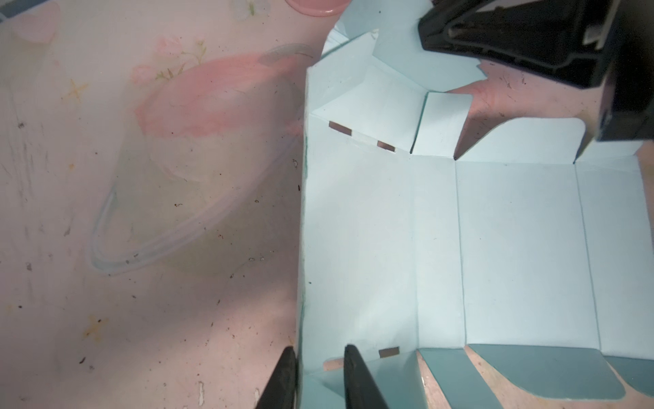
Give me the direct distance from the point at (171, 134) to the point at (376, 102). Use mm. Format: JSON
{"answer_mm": 196}
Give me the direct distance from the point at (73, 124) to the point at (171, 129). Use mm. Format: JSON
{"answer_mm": 105}
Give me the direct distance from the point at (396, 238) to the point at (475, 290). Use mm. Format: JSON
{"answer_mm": 74}
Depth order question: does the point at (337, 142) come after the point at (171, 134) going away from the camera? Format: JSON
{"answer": false}
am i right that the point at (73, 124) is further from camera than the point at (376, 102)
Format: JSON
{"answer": true}
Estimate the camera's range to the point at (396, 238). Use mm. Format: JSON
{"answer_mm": 179}
